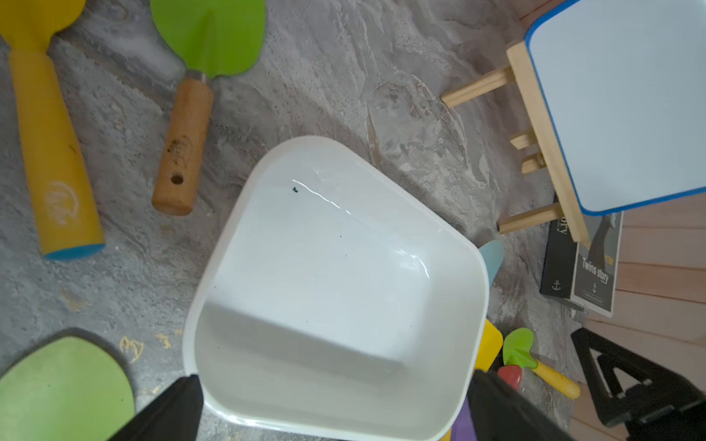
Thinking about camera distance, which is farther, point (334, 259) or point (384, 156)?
point (384, 156)

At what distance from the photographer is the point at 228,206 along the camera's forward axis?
0.676 feet

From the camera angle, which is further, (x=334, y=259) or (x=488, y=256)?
(x=488, y=256)

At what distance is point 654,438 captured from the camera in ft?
0.77

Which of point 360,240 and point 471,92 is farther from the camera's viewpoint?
point 471,92

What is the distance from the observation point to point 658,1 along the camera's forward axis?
0.23 m

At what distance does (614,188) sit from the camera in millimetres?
313

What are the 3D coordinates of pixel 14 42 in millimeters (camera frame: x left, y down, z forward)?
(176, -87, 139)

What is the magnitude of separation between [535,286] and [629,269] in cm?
29.9

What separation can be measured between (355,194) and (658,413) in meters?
0.28

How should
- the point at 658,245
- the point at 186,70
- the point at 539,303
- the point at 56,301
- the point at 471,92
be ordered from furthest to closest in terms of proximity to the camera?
the point at 658,245 > the point at 539,303 > the point at 471,92 > the point at 186,70 > the point at 56,301

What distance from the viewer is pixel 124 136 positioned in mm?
171

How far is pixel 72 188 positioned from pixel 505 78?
35.1 cm

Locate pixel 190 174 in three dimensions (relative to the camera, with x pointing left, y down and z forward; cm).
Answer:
(9.7, -2.6, 16.5)

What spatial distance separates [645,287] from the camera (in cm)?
57.6

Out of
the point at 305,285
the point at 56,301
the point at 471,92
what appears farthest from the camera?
the point at 471,92

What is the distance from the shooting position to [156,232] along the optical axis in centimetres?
18.1

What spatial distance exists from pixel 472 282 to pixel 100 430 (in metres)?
0.28

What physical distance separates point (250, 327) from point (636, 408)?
1.021ft

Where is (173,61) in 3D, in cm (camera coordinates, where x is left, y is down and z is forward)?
(12.1, -10.0, 18.5)

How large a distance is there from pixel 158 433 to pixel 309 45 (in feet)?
0.84

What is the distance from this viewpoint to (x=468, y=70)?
359 mm

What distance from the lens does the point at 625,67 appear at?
0.26 m
